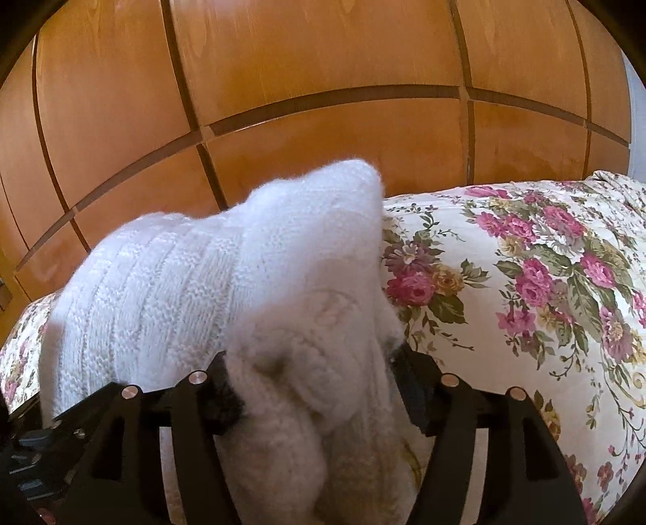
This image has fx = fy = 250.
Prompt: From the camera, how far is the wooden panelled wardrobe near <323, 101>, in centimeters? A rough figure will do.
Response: 26 cm

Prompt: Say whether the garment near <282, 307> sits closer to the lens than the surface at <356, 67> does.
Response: yes

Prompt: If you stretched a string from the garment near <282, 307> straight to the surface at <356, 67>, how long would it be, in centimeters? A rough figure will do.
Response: 31 cm

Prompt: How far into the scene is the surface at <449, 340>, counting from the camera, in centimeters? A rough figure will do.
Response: 13 cm

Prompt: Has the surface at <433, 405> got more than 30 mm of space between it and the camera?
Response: yes

